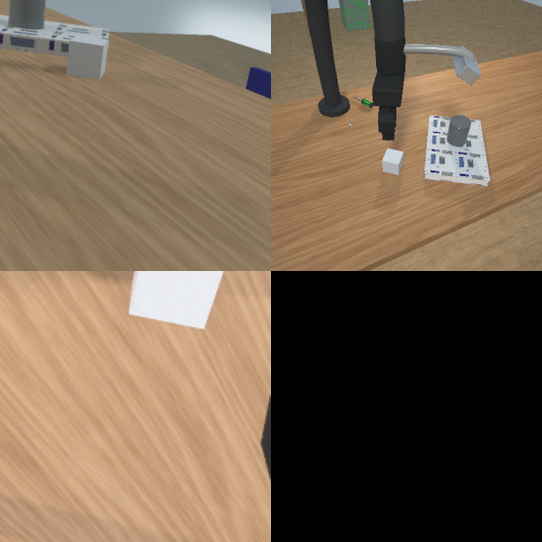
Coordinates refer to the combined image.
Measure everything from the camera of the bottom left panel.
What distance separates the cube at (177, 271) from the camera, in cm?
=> 22 cm
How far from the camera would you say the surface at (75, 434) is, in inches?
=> 14 in
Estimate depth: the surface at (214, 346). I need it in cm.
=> 29 cm
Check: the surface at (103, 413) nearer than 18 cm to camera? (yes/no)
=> No
